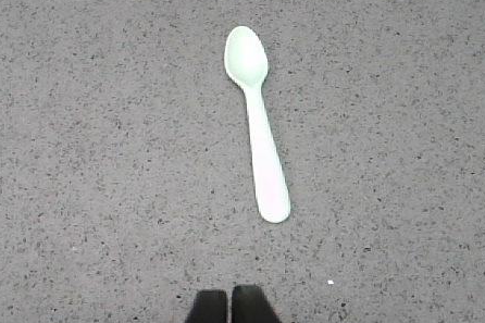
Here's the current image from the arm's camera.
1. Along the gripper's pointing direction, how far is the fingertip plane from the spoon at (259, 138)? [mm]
Something like 255 millimeters.
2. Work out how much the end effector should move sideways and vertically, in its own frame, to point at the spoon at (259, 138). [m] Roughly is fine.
Move 0.03 meters to the right and 0.03 meters down.
